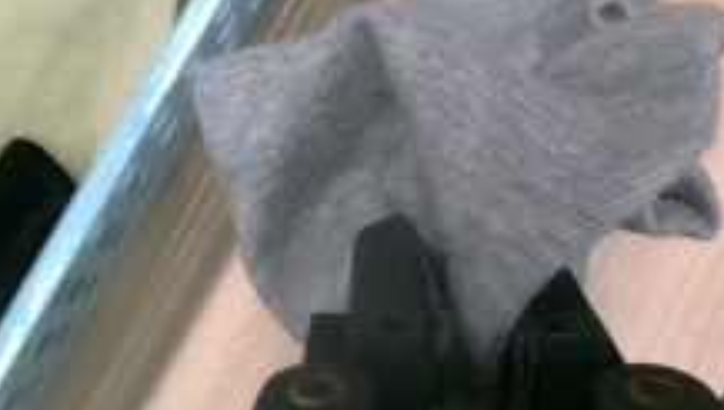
the point at (x=81, y=335) depth (centimetres) = 21.3
distance from camera to the grey sock near (x=488, y=111) (centimetres) = 9.9
more remote of the point at (x=185, y=78) and the point at (x=665, y=181) = point at (x=185, y=78)
the point at (x=412, y=255) distance from lens (centimetres) = 9.6
the point at (x=672, y=398) camera depth (centimetres) = 7.0
the point at (x=565, y=191) depth from viewpoint (centimetres) = 9.4
the point at (x=565, y=191)–the grey sock near (x=488, y=111) distance (centimetres) = 1.5
measured depth of the point at (x=495, y=111) (centimetres) = 9.9
